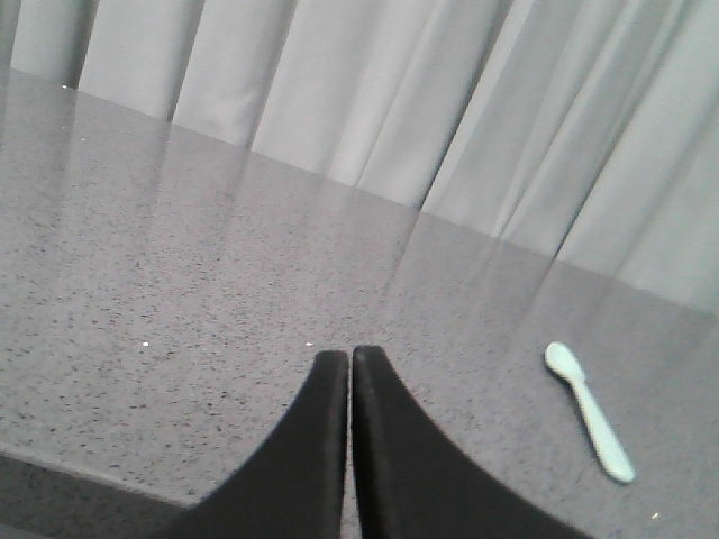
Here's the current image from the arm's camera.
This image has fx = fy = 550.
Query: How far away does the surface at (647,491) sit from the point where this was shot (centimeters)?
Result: 36.5
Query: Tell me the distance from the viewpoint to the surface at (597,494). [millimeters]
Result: 343
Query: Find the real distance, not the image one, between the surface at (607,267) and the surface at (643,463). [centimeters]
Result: 53.9
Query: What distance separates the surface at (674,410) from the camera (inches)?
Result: 19.7
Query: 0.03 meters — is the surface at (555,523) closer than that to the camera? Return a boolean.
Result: False
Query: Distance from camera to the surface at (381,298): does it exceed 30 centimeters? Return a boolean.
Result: True
